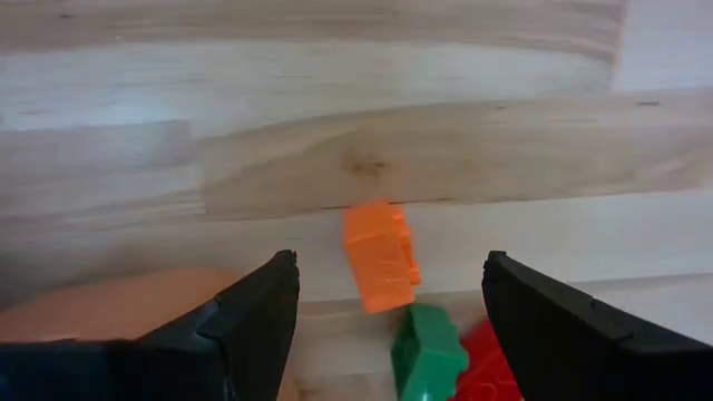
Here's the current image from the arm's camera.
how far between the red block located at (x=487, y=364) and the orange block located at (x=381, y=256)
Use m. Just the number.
0.079
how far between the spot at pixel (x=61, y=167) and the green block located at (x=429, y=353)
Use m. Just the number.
0.165
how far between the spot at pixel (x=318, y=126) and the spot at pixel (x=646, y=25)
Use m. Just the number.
0.128
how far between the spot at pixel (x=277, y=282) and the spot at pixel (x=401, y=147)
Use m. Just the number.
0.082
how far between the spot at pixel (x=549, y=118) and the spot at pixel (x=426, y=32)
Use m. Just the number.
0.060
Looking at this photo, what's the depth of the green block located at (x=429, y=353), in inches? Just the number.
5.7
